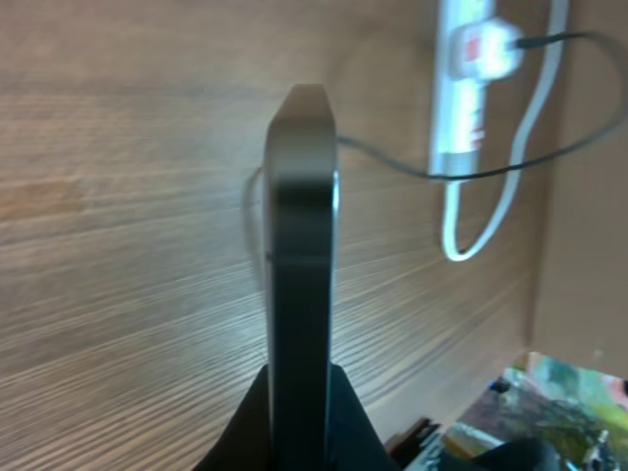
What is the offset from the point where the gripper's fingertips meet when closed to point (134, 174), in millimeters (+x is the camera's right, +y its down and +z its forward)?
(-95, -67, 134)

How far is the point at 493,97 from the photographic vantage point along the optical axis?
0.526m

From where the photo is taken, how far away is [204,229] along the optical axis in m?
0.266

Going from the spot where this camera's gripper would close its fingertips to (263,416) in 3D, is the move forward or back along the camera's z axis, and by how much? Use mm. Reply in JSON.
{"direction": "back", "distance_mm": 25}

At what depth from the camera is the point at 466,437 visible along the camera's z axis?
7.188 feet

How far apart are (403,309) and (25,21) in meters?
0.398

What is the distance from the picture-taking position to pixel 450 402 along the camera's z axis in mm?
602

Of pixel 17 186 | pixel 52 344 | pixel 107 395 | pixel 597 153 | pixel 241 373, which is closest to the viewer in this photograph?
pixel 17 186

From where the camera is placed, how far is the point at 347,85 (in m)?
0.336

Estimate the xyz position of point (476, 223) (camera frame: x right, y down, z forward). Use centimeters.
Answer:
(21.0, -1.6, 55.2)

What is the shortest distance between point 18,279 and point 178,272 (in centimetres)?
8.4

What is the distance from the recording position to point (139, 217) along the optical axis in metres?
0.235

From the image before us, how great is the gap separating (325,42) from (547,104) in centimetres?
49.9

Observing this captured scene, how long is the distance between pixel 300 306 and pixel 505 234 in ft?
2.115

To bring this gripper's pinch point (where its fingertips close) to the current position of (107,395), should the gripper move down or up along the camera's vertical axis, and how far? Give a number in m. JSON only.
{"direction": "down", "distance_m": 0.059}

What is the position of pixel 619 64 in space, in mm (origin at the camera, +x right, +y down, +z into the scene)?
(462, -258, 647)

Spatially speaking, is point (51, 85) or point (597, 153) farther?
point (597, 153)

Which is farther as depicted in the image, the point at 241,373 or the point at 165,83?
the point at 241,373

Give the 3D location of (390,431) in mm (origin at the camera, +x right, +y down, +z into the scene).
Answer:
(89, 227, 492)

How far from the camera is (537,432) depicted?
83.48 inches

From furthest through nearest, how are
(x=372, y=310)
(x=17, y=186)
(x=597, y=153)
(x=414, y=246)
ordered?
1. (x=597, y=153)
2. (x=414, y=246)
3. (x=372, y=310)
4. (x=17, y=186)

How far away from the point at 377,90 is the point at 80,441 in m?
0.330

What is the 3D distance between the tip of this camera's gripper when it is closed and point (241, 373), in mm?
232

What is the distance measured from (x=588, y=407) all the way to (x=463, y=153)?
2329 millimetres

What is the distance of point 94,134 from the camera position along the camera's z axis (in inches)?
8.31

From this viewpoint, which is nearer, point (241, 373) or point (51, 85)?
point (51, 85)

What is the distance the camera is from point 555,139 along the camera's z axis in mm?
714
